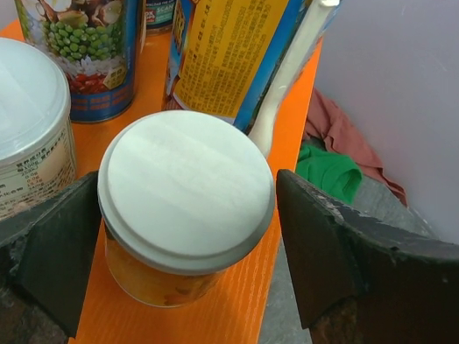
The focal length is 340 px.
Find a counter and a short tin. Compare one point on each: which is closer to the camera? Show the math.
Counter: at (254, 309), depth ≈ 17.1 cm
Short tin: at (185, 183), depth ≈ 12.2 cm
Depths: 12.2 < 17.1
Closer: short tin
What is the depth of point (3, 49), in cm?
14.7
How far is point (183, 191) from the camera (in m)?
0.120
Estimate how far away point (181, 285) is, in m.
0.128
